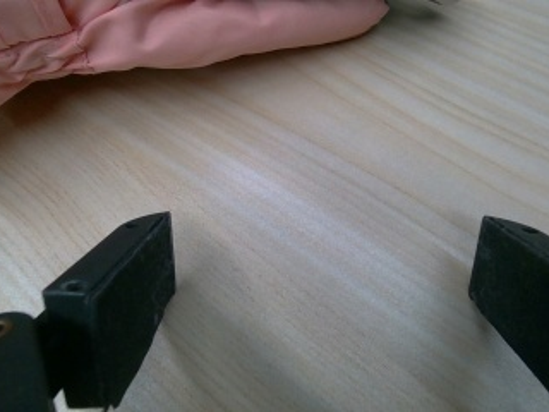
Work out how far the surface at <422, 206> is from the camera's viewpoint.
115mm
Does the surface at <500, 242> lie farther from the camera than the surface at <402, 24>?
No
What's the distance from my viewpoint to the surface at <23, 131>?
133mm
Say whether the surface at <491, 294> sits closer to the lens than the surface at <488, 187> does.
Yes
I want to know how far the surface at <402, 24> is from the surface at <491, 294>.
120mm
